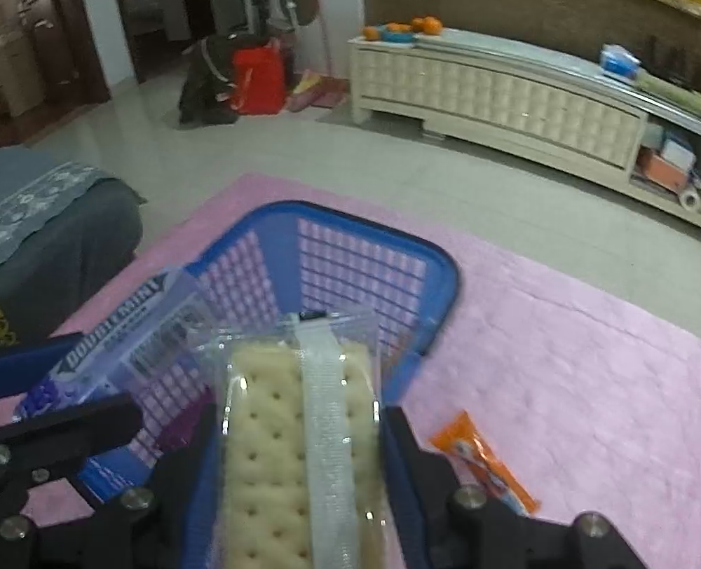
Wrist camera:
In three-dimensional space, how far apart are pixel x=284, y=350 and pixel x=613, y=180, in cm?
151 centimeters

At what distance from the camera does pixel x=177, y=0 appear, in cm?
266 centimeters

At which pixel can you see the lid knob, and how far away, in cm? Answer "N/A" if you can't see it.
N/A

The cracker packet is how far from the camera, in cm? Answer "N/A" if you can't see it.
10 centimeters

